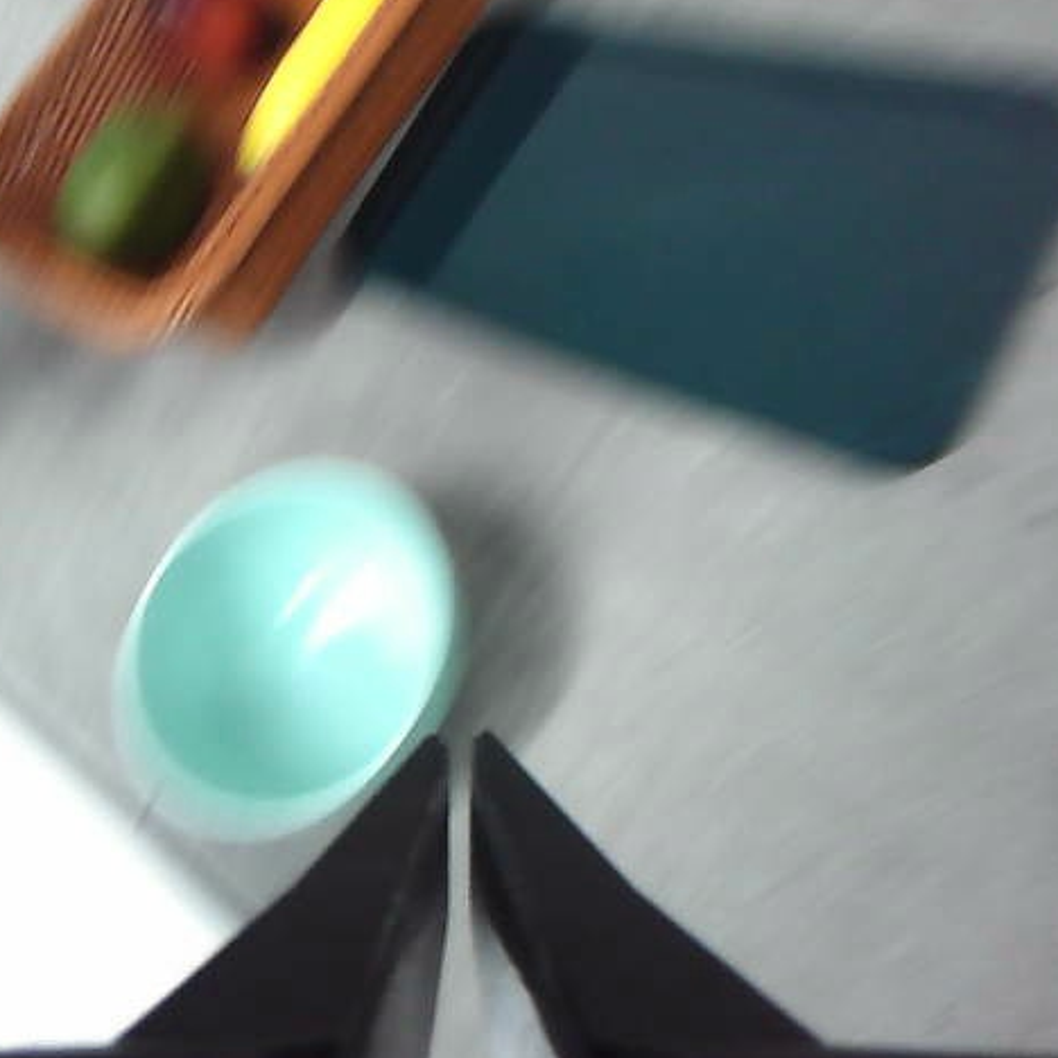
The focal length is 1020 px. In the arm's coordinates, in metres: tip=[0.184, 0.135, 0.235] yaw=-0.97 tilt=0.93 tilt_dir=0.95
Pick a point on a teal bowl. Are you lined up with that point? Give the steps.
Teal bowl: pixel (288, 645)
Going straight down, the gripper lands at: (760, 938)
Error right in the picture ~ -0.158 m
Error up in the picture ~ 0.106 m
Picture right, in the arm's axes = (cos(yaw), sin(yaw)) = (cos(-0.97), sin(-0.97)) = (0.565, -0.825)
Picture up, in the arm's axes = (-sin(yaw), cos(yaw)) = (0.825, 0.565)
Move = error right * picture right + error up * picture up = -0.158 * (0.565, -0.825) + 0.106 * (0.825, 0.565) = (-0.002, 0.190) m
Target = tip + move = (0.184, 0.135) + (-0.002, 0.190) = (0.182, 0.325) m
Distance to move = sqrt((-0.002)**2 + 0.190**2) = 0.190 m
Lined up (within 0.02 m)? 0.190 >= 0.02, so no
